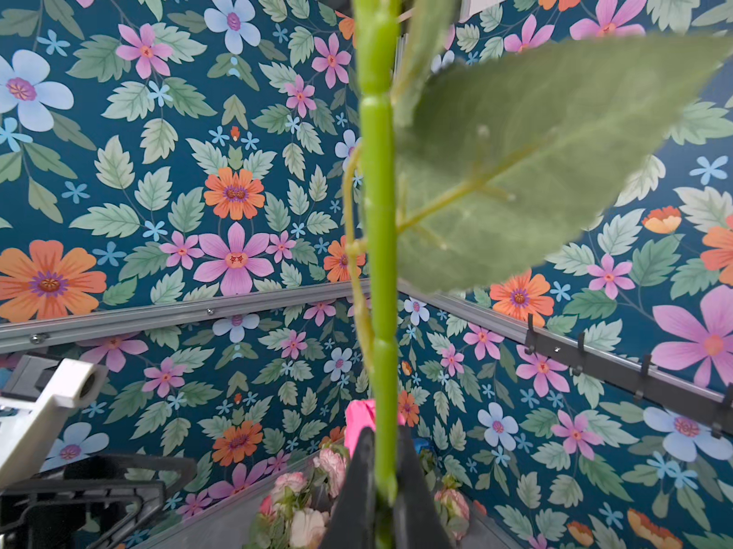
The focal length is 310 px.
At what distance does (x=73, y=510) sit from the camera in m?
0.21

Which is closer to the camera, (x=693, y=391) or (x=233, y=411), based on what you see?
(x=693, y=391)

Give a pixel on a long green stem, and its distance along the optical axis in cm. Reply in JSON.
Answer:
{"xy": [378, 237], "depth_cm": 5.7}

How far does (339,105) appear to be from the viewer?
26.04 inches

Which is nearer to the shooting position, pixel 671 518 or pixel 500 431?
pixel 671 518

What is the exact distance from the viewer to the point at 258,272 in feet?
2.08

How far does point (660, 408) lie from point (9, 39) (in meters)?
0.95

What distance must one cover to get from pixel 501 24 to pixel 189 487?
3.391ft

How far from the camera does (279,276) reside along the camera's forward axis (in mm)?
665

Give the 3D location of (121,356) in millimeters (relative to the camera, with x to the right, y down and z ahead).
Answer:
(-407, 126, 525)

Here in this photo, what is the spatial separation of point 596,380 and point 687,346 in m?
0.13

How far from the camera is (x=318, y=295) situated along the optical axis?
69.8 centimetres

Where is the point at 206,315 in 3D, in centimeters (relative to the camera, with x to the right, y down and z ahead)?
(-28.2, 6.7, 55.6)

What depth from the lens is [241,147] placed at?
0.56m

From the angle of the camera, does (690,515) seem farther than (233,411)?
No

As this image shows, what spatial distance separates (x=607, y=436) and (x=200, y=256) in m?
0.73

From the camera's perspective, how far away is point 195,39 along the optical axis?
1.588ft

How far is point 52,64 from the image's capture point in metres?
0.40
